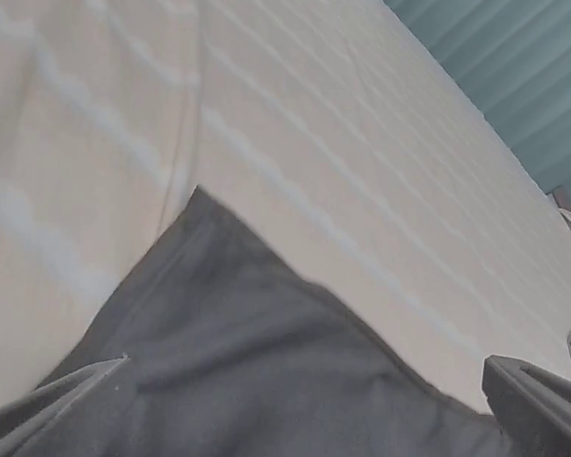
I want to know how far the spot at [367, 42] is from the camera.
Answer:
I'd say 62.4 centimetres.
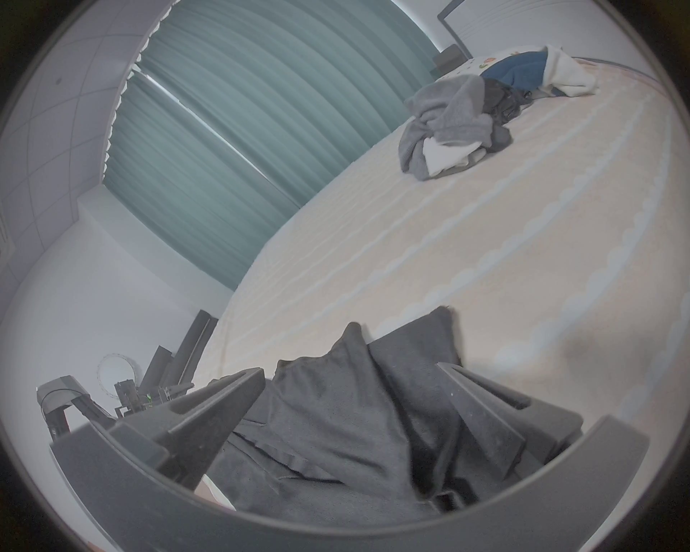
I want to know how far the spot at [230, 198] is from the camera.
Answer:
I'd say 160.6 centimetres.
